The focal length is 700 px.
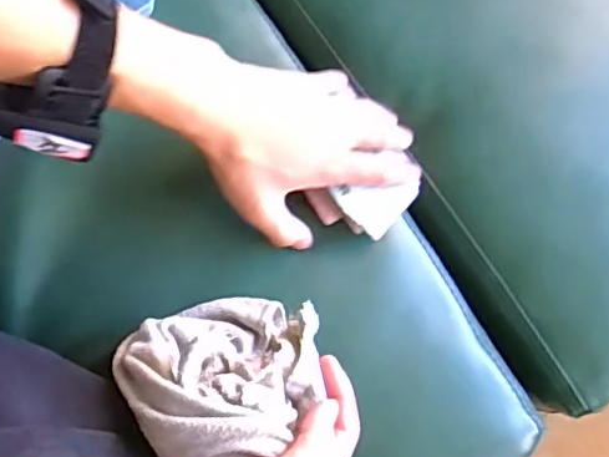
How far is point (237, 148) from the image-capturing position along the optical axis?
1.271ft

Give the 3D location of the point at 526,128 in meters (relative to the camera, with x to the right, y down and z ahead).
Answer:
(0.153, -0.069, 0.488)

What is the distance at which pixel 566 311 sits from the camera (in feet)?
1.531

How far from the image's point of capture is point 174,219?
0.469m

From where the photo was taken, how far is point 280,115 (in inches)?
16.20

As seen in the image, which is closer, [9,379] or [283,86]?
[9,379]

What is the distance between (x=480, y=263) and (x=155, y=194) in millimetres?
224

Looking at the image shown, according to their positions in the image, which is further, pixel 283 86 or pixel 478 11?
pixel 478 11

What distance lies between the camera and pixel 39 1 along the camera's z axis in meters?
0.301

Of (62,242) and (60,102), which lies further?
(62,242)

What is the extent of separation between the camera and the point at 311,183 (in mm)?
421

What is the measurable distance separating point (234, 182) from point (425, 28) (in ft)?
0.661

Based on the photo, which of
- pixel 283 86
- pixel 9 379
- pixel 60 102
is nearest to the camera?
pixel 60 102

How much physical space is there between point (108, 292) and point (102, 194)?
66 millimetres

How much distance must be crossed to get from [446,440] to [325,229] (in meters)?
0.152

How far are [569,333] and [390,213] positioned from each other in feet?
0.466

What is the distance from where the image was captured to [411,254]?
458 millimetres

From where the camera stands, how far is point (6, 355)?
0.380 meters

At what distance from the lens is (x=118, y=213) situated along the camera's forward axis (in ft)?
1.534

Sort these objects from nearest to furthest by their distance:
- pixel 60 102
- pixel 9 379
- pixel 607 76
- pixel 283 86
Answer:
1. pixel 60 102
2. pixel 9 379
3. pixel 283 86
4. pixel 607 76

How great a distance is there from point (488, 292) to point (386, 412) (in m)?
0.108

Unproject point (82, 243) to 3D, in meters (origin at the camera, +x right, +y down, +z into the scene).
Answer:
(-0.150, 0.010, 0.463)

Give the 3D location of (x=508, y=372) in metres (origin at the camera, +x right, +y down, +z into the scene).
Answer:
(0.134, 0.095, 0.465)
